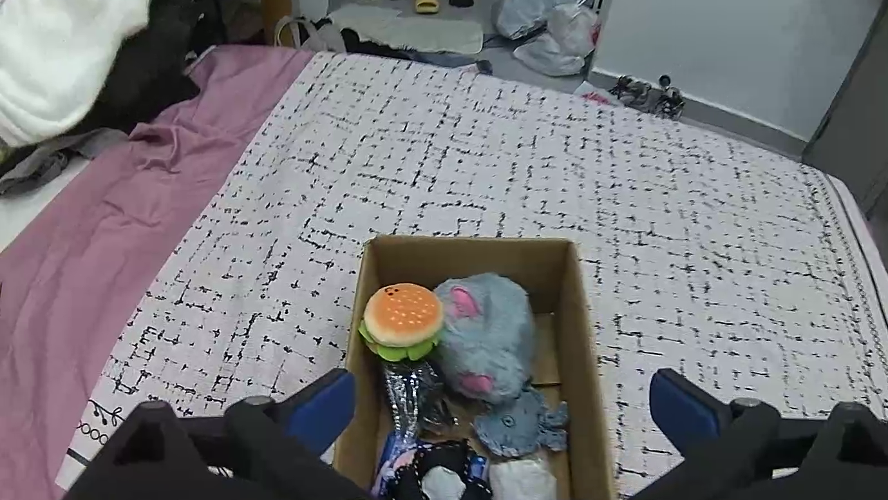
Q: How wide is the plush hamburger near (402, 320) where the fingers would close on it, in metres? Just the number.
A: 0.051
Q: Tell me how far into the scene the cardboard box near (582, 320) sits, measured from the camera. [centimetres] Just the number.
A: 32.0
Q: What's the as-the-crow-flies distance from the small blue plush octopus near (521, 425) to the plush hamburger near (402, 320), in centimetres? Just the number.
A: 11.6
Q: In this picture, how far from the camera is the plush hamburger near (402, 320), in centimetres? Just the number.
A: 30.0
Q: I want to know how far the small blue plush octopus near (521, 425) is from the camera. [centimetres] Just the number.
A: 33.0
